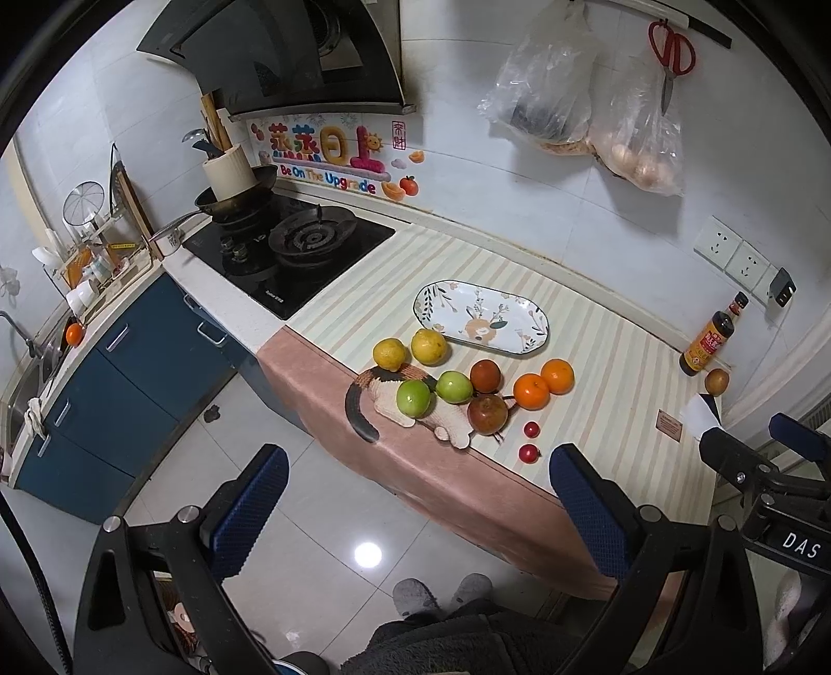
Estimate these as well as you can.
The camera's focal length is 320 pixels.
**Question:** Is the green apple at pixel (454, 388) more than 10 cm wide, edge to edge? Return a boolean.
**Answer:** false

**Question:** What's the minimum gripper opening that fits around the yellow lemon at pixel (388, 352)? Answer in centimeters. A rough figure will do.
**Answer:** Edge to edge, the yellow lemon at pixel (388, 352) spans 6 cm.

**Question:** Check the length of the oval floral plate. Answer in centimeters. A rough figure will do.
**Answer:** In the real world, the longest dimension of the oval floral plate is about 28 cm.

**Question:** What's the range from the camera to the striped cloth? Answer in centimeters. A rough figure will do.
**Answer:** The striped cloth appears at a camera distance of 57 cm.

